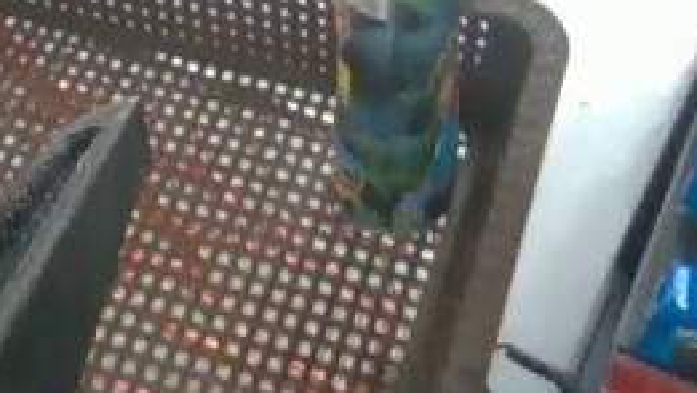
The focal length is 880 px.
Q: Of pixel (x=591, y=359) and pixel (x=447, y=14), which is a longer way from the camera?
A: pixel (x=591, y=359)
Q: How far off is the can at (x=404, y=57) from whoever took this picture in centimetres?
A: 31.0
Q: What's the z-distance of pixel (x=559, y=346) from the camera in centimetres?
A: 117.9
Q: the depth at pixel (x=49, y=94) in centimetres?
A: 49.9
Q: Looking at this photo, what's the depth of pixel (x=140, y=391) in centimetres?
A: 41.2
